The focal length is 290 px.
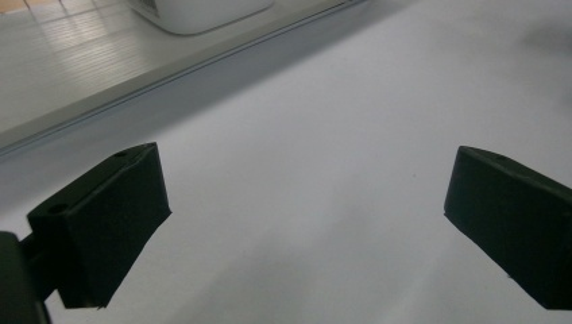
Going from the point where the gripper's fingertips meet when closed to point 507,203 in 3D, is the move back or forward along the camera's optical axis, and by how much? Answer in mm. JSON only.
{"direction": "back", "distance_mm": 42}

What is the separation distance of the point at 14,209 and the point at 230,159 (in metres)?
0.111

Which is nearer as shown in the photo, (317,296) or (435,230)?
(317,296)

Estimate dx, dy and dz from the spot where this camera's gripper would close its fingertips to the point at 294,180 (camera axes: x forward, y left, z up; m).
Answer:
(0.057, 0.005, -0.008)

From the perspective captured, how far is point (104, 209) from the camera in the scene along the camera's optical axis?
68mm

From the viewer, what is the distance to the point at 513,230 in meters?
0.068

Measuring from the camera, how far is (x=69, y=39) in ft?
0.739

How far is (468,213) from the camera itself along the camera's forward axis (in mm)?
81

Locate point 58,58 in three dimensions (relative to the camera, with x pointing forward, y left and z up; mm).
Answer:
(208, 163, 74)

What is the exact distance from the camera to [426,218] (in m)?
0.156

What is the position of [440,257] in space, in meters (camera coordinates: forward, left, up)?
(0.142, -0.075, -0.046)

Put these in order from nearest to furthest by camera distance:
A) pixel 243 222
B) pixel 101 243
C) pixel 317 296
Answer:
pixel 101 243 → pixel 317 296 → pixel 243 222

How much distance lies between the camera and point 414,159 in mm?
183

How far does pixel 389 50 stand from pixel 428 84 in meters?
0.054

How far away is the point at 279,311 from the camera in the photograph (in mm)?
124

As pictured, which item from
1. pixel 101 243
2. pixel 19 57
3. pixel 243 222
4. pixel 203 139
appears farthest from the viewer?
pixel 19 57

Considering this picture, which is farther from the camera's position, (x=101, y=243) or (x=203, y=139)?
(x=203, y=139)

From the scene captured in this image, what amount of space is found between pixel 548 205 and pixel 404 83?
19.4 centimetres

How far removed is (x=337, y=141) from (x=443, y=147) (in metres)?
0.069

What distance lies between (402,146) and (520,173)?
0.125 m

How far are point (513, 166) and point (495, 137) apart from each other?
15.6 centimetres

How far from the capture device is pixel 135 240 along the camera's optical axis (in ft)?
0.262

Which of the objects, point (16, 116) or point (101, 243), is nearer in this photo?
point (101, 243)

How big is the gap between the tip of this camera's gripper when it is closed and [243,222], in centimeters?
5.8

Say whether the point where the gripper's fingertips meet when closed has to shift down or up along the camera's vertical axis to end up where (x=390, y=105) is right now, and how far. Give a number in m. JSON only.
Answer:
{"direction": "up", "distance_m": 0.043}

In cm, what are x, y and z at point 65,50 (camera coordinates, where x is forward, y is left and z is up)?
(21.5, 16.4, 8.3)

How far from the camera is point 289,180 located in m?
0.169
